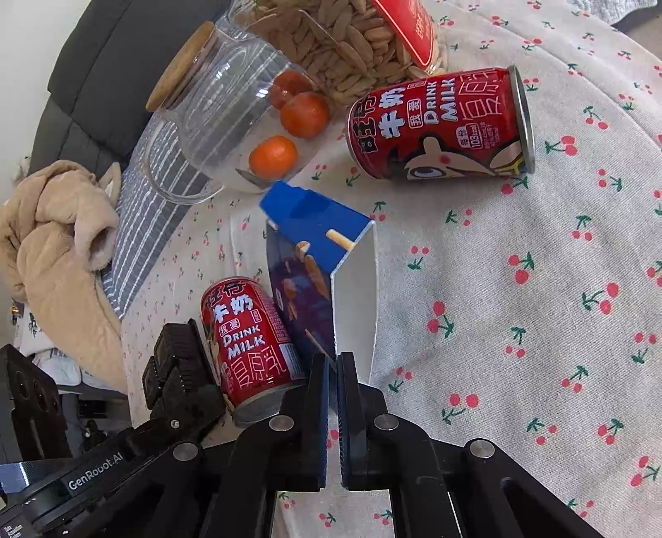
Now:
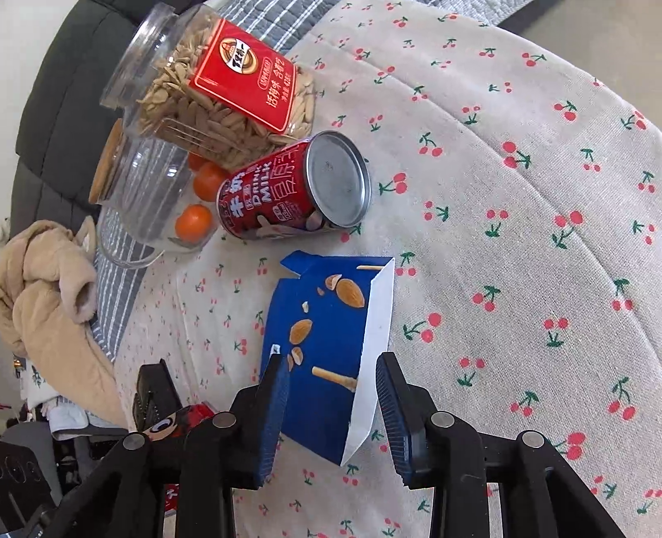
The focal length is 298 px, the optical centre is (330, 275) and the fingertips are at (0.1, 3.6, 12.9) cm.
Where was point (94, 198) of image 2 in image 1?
[157, 102]
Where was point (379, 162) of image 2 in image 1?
[542, 121]
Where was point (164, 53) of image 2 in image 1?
out of view
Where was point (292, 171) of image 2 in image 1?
[495, 90]
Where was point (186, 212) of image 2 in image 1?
[268, 142]
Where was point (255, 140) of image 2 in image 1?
[391, 68]
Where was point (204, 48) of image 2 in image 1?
out of view
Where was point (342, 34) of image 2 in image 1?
[470, 0]
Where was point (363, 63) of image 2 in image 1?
[502, 30]
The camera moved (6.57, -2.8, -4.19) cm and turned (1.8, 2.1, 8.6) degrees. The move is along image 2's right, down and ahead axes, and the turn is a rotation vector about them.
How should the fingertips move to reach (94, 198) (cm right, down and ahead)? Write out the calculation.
In image 1: (157, 102)
Lens distortion: too large to triangulate
Estimated depth: about 19.7 cm
Right of the camera: about -21.0 cm
Down from the camera: about -6.9 cm
Offset = (right, down, depth) - fingertips = (-21.0, -6.9, 19.7) - (0.1, 3.6, 12.9) = (-21.1, -10.5, 6.8) cm
Between the fingers? no
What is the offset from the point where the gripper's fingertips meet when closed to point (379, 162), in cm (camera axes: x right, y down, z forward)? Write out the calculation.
In image 1: (542, 121)
Lens distortion: too large to triangulate
Estimated depth: about 15.8 cm
Right of the camera: about 2.8 cm
Down from the camera: about -6.4 cm
Offset = (right, down, depth) - fingertips = (2.8, -6.4, 15.8) - (0.1, 3.6, 12.9) = (2.7, -10.0, 2.9) cm
Between the fingers? no
